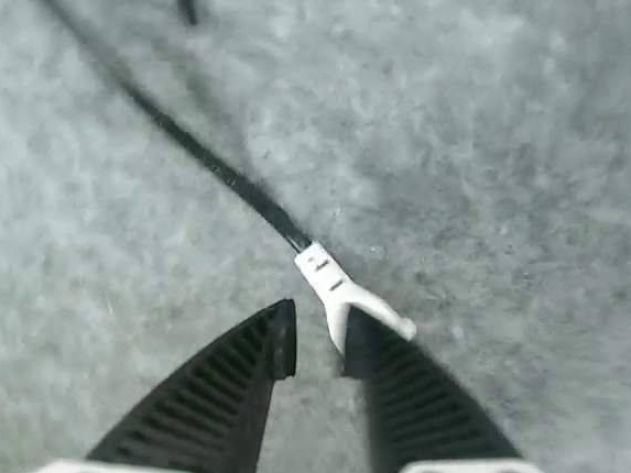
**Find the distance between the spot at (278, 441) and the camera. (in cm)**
roughly 18.5 cm

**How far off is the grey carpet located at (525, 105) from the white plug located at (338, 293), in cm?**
roughly 7.1 cm

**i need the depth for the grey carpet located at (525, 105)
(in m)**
roughly 0.128 m

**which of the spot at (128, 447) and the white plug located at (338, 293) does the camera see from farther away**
the white plug located at (338, 293)

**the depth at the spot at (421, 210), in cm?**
roughly 14.3 cm

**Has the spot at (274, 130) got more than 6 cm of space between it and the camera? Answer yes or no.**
yes

